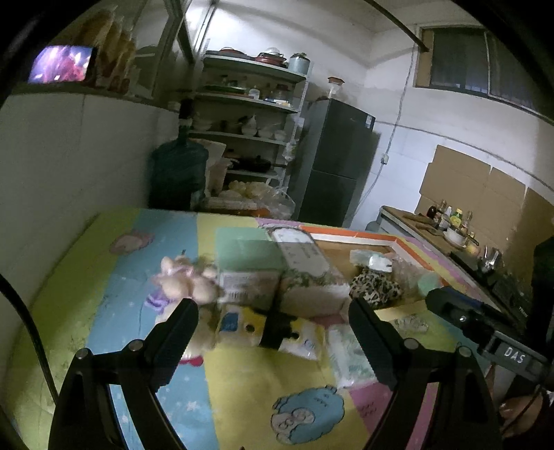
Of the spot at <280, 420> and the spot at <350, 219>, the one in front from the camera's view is the spot at <280, 420>.
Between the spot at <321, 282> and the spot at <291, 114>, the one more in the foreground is the spot at <321, 282>.
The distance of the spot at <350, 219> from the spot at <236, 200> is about 6 ft.
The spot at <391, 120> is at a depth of 6 ft.
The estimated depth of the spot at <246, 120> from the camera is 6 ft.
